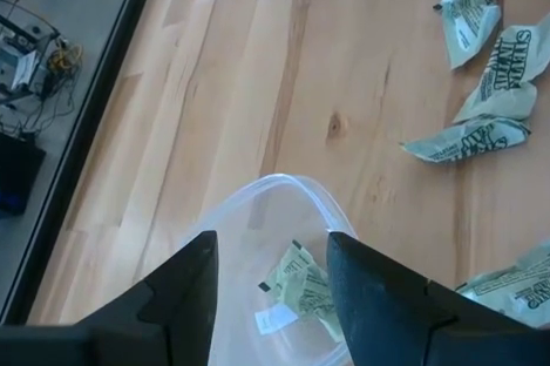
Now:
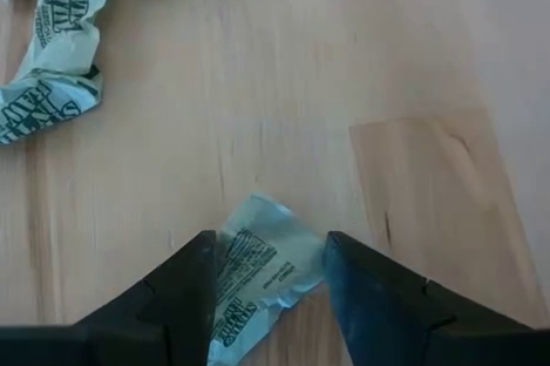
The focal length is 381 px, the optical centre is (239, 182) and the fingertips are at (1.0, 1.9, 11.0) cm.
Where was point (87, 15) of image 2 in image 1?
[527, 78]
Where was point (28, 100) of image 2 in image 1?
[479, 134]
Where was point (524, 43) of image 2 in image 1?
out of view
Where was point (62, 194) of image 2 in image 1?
[483, 201]
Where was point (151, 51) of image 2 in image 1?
out of view
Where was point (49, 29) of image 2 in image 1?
[491, 87]
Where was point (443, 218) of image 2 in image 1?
out of view
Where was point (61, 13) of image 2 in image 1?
[502, 76]
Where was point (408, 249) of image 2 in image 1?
out of view
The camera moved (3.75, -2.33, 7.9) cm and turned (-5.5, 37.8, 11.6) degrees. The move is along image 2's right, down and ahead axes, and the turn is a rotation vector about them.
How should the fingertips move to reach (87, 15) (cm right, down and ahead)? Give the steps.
Same point in image 1: (527, 78)
Lens distortion: small
Without the rotation = (527, 78) rotated by (5.5, -37.8, -11.6) degrees = (215, 37)
Parallax in x = 215 - 87 = 128 px
Pixels from centre = 215 - 239 = -24 px
Depth = (focal length × move right - pixels from centre × move ahead) / parallax = (381 × 3.75 - (-24) × 7.9) / 128 = (1428.75 - (-189.6)) / 128 = 1618.35 / 128 = 12.6 cm
Right of the camera = (x - centre x) × depth / focal length = (87 - 239) × 12.6 / 381 = -5.0 cm
Down from the camera = (y - centre y) × depth / focal length = (15 - 182) × 12.6 / 381 = -5.5 cm
Offset = (right, down, depth) - fingertips = (-5.0, -5.5, 12.6) - (1.0, 1.9, 11.0) = (-6.0, -7.4, 1.6) cm
Between the fingers? no
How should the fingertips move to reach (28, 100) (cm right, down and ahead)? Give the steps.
Same point in image 1: (479, 134)
Lens distortion: small
Without the rotation = (479, 134) rotated by (5.5, -37.8, -11.6) degrees = (189, 87)
Parallax in x = 189 - 28 = 161 px
Pixels from centre = 189 - 239 = -50 px
Depth = (focal length × move right - pixels from centre × move ahead) / parallax = (381 × 3.75 - (-50) × 7.9) / 161 = (1428.75 - (-395)) / 161 = 1823.75 / 161 = 11.3 cm
Right of the camera = (x - centre x) × depth / focal length = (28 - 239) × 11.3 / 381 = -6.3 cm
Down from the camera = (y - centre y) × depth / focal length = (100 - 182) × 11.3 / 381 = -2.4 cm
Offset = (right, down, depth) - fingertips = (-6.3, -2.4, 11.3) - (1.0, 1.9, 11.0) = (-7.3, -4.3, 0.3) cm
Between the fingers? no
